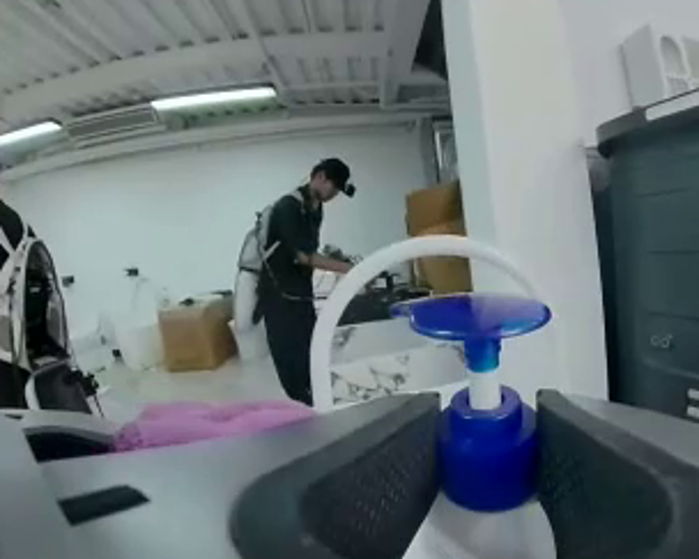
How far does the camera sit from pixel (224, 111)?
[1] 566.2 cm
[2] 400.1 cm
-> 2
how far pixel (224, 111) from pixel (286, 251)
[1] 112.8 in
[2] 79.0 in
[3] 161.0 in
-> 1
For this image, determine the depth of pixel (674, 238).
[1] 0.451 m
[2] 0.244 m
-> 1
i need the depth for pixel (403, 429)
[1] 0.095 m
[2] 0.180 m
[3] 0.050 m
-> 1
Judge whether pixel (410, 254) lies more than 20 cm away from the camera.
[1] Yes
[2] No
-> 1
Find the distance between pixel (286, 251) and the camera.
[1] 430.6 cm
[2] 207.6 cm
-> 2
